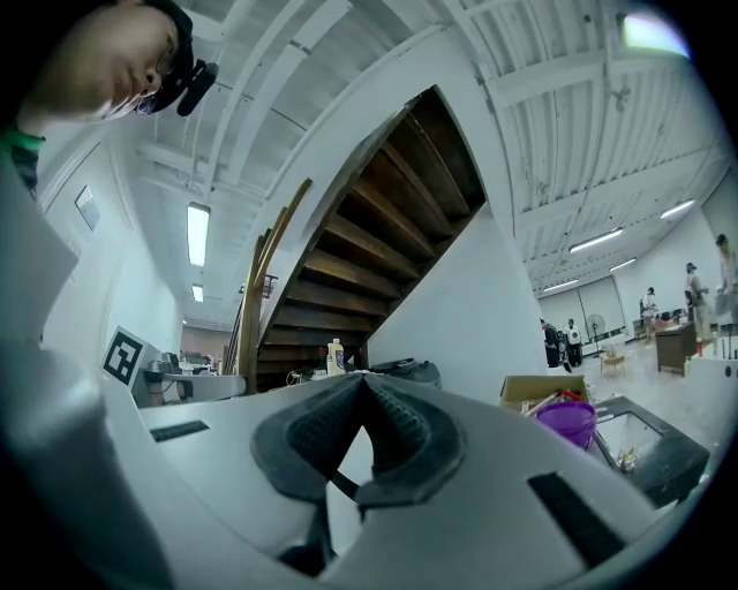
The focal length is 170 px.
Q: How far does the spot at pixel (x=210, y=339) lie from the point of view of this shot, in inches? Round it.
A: 187 in
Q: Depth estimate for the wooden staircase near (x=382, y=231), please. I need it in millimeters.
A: 1301 mm
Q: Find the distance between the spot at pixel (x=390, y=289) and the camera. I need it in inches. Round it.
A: 69 in
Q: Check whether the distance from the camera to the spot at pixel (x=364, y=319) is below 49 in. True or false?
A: False
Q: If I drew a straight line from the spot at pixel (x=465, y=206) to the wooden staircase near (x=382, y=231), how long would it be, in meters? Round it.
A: 0.88 m
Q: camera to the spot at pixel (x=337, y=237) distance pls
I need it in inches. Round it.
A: 43 in
